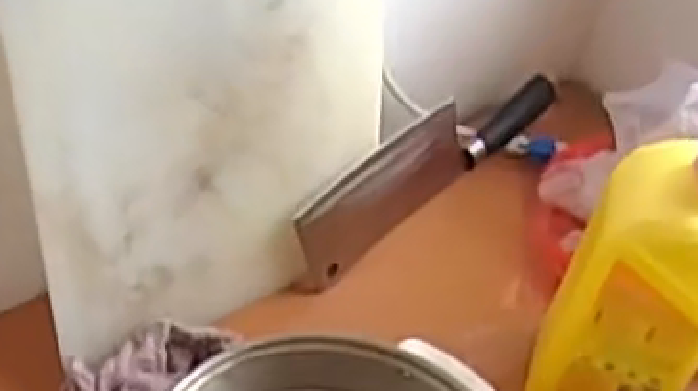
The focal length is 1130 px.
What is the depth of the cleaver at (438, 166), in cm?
87.1
